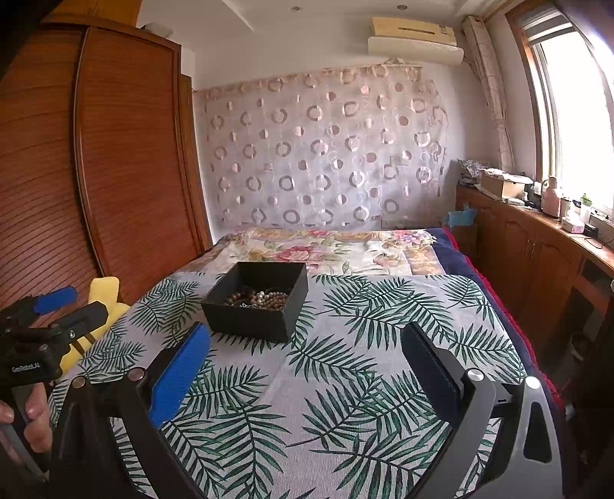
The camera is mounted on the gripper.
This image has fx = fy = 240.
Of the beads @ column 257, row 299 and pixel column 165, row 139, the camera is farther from pixel column 165, row 139.
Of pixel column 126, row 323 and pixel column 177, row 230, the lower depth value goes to pixel column 126, row 323.
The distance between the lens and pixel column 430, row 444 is 5.7 in.
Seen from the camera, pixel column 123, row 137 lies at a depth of 28.7 in.
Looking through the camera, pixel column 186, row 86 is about 64.0 in away.
